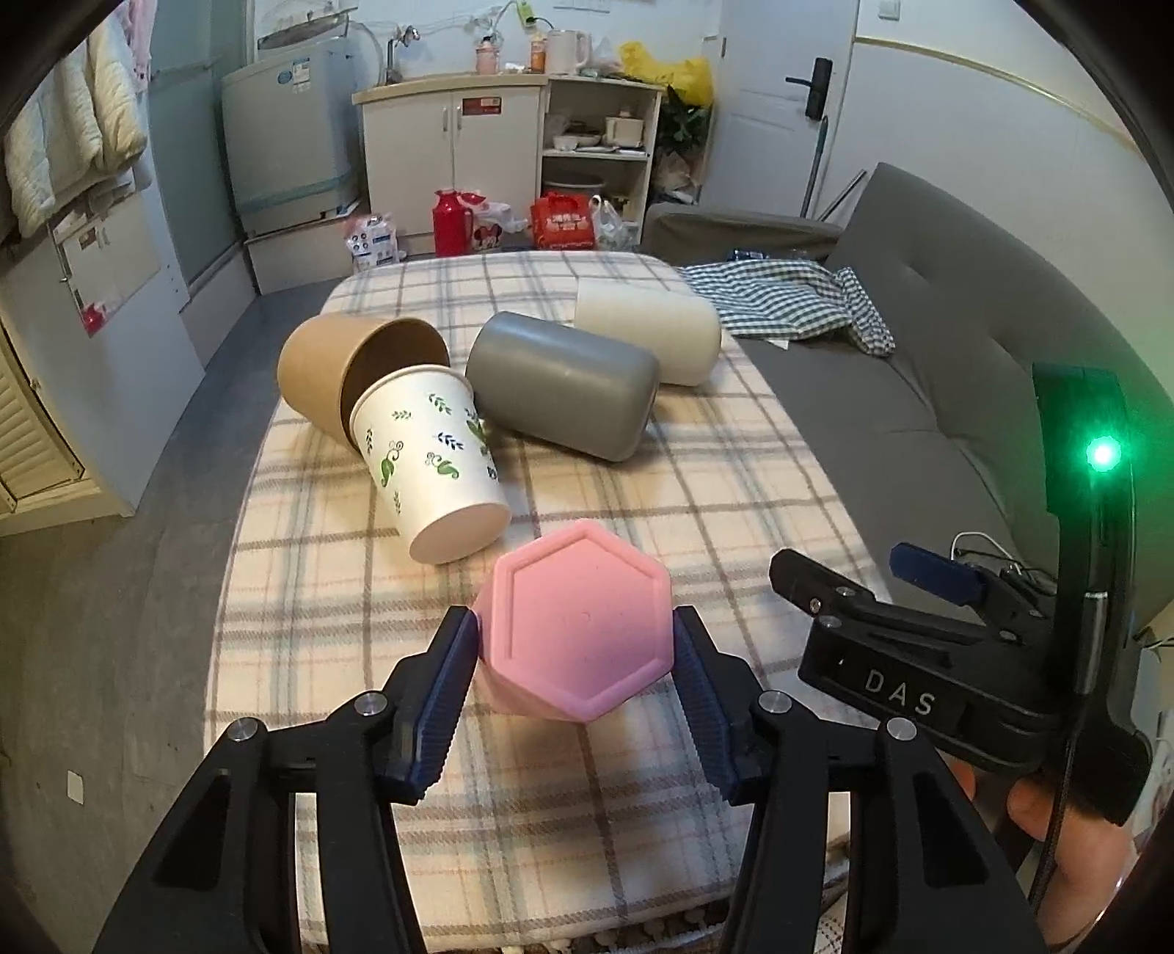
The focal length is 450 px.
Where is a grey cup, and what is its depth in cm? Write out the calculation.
Position in the image: (552, 382)
Endpoints: (469, 357), (651, 412)
Size in the image = √((651 - 469)² + (412 - 357)²) = 190 px
True size ≈ 10.6 cm
Distance = focal length × true size / size in the image = 450 × 10.6 / 190 = 25.1 cm
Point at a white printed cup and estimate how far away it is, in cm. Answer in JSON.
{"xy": [417, 432], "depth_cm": 19.7}
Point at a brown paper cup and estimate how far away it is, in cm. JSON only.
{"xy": [336, 356], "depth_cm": 20.6}
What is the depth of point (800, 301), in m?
0.797
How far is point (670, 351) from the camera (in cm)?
28.8
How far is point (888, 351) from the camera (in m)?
0.787
